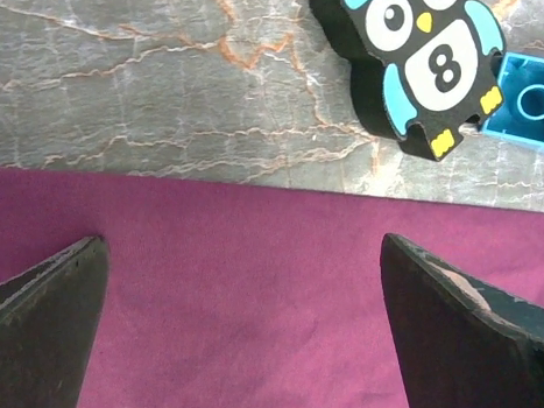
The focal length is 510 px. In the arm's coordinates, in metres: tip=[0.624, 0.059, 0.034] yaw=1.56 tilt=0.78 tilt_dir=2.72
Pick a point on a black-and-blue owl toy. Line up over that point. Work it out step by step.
Black-and-blue owl toy: pixel (417, 35)
Going straight down, the gripper lands at: (218, 228)
Error right in the image ≈ 0.060 m
Error up in the image ≈ 0.062 m
Image right, in the arm's axes = (cos(yaw), sin(yaw)) = (cos(1.56), sin(1.56)) = (0.011, 1.000)
Image up, in the arm's axes = (-sin(yaw), cos(yaw)) = (-1.000, 0.011)
Move = error right · image right + error up · image up = 0.060 · (0.011, 1.000) + 0.062 · (-1.000, 0.011) = (-0.061, 0.061) m
Target = tip + move = (0.624, 0.059) + (-0.061, 0.061) = (0.563, 0.120) m
Length of the move = √((-0.061)² + 0.061²) = 0.086 m
Lined up before moving (within 0.02 m)? 0.086 ≥ 0.02, so no
